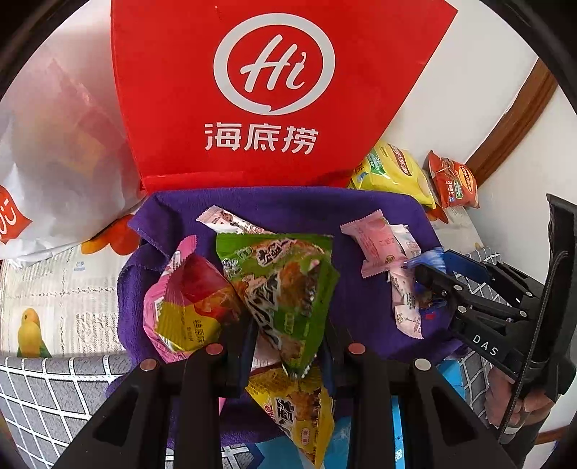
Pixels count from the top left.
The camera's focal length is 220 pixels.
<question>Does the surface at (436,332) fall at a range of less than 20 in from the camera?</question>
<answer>yes</answer>
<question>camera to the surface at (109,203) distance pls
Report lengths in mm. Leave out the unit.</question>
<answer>167</answer>
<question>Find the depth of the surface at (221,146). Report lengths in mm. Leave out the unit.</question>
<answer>165</answer>
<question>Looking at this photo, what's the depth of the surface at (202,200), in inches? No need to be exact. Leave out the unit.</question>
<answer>8</answer>
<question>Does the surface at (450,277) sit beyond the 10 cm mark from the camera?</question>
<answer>yes</answer>
